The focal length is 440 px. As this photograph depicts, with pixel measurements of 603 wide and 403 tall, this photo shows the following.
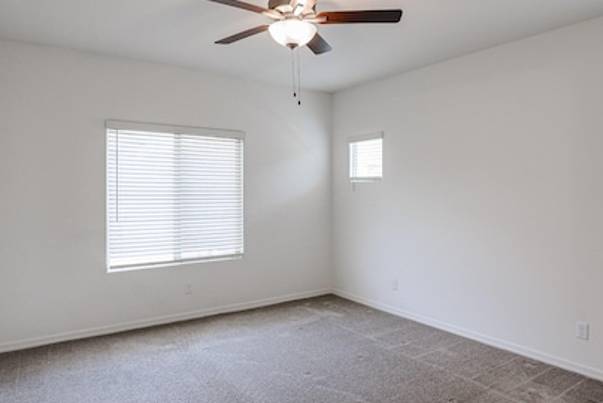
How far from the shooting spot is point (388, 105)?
494cm

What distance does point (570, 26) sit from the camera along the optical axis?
333cm

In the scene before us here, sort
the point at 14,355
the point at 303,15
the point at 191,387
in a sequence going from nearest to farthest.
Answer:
the point at 303,15
the point at 191,387
the point at 14,355

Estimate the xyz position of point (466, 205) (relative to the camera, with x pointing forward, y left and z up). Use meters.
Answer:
(4.15, -1.58, -0.03)

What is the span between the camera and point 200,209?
15.8 ft

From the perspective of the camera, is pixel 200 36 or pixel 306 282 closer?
pixel 200 36

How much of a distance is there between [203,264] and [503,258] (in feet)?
9.94

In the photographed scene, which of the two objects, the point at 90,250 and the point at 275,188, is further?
the point at 275,188

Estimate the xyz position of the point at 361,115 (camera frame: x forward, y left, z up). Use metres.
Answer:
(5.30, -0.74, 1.05)

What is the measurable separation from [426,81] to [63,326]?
4250 mm

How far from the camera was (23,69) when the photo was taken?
3849 millimetres

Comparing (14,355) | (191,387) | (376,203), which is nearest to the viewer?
(191,387)

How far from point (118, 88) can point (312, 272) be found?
10.2ft

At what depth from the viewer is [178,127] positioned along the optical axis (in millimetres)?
4608

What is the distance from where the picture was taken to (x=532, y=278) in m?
3.63

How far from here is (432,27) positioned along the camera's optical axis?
3425 mm

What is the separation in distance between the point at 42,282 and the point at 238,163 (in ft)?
7.38

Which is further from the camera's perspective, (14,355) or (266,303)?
(266,303)

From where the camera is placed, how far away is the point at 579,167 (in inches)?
130

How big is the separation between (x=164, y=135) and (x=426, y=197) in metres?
2.80

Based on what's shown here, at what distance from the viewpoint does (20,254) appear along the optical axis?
12.7 feet

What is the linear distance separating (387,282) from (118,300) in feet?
9.38

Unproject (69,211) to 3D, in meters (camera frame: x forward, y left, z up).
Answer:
(4.08, 2.14, -0.09)
